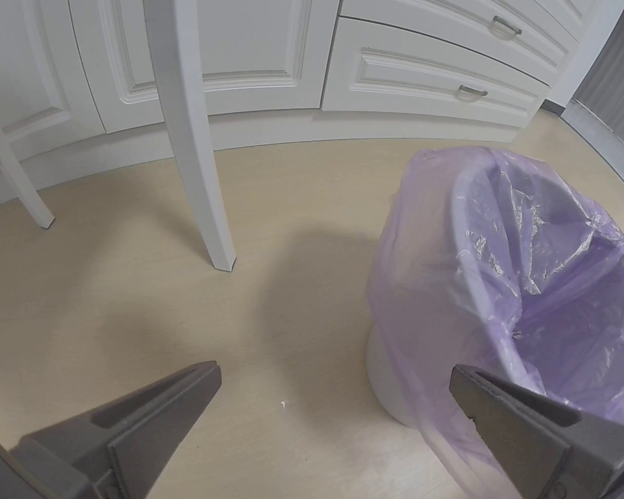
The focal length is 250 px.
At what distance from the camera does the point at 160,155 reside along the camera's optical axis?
444mm

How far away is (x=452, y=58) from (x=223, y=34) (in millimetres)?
464

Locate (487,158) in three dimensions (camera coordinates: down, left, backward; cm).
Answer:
(-6.4, -12.2, -14.8)

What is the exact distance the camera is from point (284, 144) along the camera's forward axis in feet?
1.71

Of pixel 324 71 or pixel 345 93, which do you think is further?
pixel 345 93

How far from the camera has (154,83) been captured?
326 millimetres

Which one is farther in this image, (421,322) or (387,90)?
(387,90)

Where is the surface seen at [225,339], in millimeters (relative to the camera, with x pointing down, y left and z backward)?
(109, 106, -293)

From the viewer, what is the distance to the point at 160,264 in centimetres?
33.5

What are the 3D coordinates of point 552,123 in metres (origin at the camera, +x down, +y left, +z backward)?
(-0.900, -1.686, -1.205)

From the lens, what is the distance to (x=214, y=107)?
39.7 centimetres

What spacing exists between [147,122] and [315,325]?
0.43 metres

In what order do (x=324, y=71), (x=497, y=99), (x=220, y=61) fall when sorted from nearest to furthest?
(x=220, y=61) → (x=324, y=71) → (x=497, y=99)

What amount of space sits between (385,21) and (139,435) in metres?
0.55

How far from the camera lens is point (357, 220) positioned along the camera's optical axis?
0.42m

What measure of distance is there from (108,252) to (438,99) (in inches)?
28.93

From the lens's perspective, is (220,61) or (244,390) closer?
(244,390)

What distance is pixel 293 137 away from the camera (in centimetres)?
51.3

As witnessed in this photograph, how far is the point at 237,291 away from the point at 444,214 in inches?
10.95

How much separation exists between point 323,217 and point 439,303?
0.32m

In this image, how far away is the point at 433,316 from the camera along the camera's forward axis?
0.12 m

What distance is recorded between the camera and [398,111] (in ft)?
1.69

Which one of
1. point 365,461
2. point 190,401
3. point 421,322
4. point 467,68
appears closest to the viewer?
point 190,401
